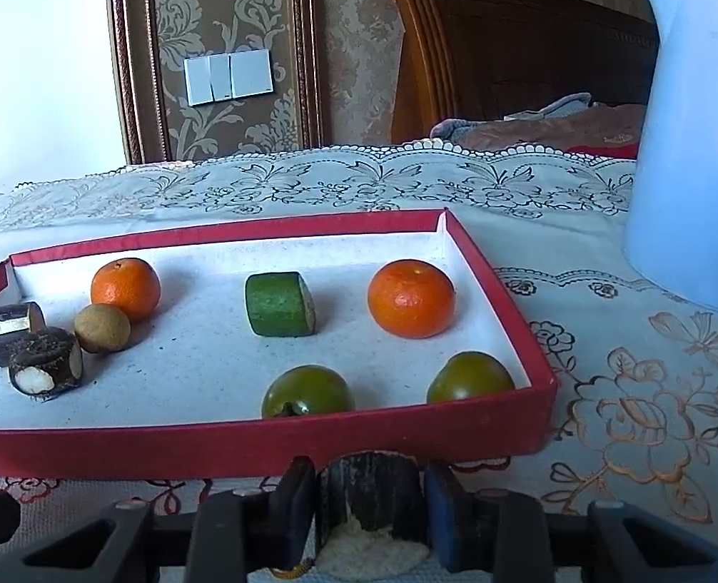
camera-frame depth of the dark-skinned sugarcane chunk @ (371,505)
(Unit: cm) Looks like 11.6 centimetres.
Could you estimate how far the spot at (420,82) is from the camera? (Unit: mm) I'd estimate 1150 millimetres.
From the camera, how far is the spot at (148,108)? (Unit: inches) It's 33.6 inches away.
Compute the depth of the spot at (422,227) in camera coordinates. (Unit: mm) It's 343 millimetres away.
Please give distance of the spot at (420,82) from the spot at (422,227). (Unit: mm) Just about 924 millimetres.
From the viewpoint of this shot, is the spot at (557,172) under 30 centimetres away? nope
